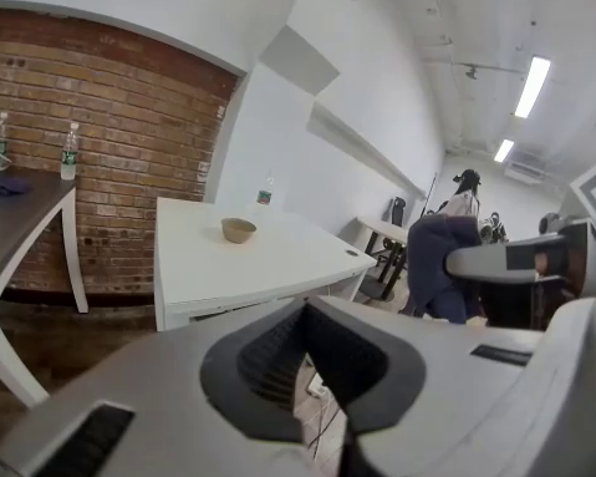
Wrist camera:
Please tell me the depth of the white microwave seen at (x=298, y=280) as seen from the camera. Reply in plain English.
I don't see the white microwave anywhere in the frame.
Give me the range from the camera to the white table seen at (x=259, y=265). Reply in plain English.
Estimated at 0.512 m.
